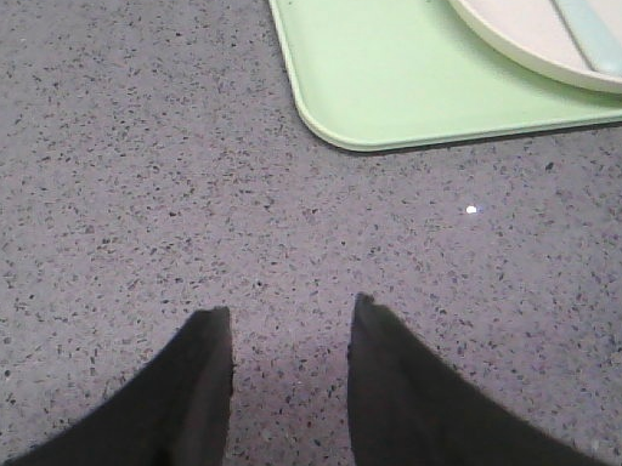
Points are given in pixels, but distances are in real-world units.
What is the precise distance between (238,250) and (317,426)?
8.3 centimetres

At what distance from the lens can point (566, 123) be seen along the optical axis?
0.313 meters

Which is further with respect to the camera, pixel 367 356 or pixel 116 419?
pixel 367 356

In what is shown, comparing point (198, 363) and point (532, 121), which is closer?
point (198, 363)

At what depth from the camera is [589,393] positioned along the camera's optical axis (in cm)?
25.5

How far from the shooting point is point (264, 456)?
0.754 ft

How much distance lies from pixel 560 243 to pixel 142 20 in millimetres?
253

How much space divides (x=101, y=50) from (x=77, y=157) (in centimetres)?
7.2

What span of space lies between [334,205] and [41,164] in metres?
0.142

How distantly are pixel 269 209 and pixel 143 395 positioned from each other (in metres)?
0.202

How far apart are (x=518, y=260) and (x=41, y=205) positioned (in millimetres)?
221

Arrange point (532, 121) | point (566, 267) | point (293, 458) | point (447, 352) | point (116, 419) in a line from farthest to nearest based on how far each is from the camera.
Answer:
point (532, 121) > point (566, 267) > point (447, 352) > point (293, 458) > point (116, 419)

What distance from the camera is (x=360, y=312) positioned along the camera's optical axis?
11.5 cm

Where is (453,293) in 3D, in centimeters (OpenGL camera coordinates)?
(6.4, -2.7, -27.1)

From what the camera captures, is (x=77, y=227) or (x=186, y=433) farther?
(x=77, y=227)

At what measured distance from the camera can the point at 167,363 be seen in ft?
0.304

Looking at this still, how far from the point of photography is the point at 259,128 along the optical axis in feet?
1.001

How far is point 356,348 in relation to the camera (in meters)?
0.114

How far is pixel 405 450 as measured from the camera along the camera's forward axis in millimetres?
85

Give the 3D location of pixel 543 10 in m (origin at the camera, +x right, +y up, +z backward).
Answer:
(0.140, 0.135, -0.363)

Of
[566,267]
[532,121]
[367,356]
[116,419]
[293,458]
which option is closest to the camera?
[116,419]

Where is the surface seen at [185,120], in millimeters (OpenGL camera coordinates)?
(-65, 58, -303)

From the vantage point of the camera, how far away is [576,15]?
0.354 meters
